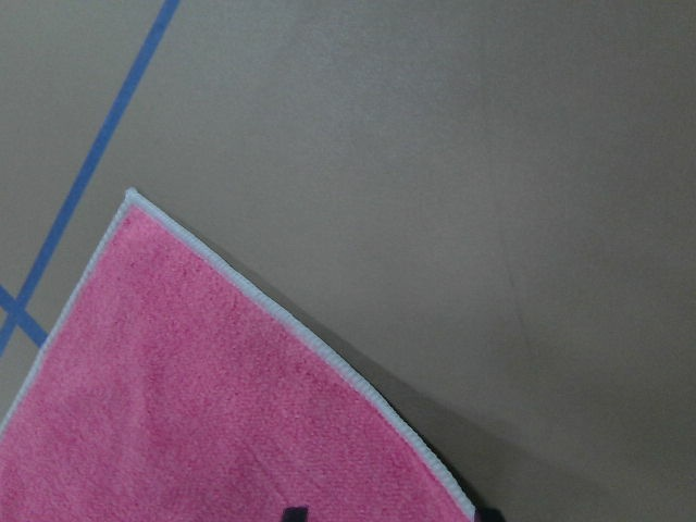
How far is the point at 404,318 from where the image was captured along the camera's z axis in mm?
207

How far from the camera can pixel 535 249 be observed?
190 mm

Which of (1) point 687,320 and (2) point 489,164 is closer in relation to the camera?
(1) point 687,320

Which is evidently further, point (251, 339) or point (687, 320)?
point (251, 339)

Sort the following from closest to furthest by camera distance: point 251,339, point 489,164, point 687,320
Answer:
point 687,320, point 489,164, point 251,339

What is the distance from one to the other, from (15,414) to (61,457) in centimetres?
4.5

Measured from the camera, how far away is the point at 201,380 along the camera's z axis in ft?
0.783

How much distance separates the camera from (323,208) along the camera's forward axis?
22.5cm

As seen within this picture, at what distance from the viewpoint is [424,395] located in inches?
7.92

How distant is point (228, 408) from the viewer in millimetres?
231

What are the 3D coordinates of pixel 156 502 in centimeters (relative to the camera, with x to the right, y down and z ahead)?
(-9.3, 11.9, 24.3)

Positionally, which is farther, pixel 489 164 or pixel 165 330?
pixel 165 330

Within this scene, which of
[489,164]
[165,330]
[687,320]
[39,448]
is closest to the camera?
[687,320]

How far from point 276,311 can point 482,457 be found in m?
0.105

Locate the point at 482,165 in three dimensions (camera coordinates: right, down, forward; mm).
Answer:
(53, -37, 200)

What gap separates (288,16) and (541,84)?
12.3cm

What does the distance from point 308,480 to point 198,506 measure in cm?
6.1

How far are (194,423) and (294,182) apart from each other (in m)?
0.124

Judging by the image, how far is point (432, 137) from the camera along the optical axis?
20.8cm

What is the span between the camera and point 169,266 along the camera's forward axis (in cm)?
25.3

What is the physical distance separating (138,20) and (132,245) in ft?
0.415

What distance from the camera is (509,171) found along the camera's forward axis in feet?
0.642

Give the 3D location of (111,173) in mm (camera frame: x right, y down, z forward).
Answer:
(-131, -47, 277)
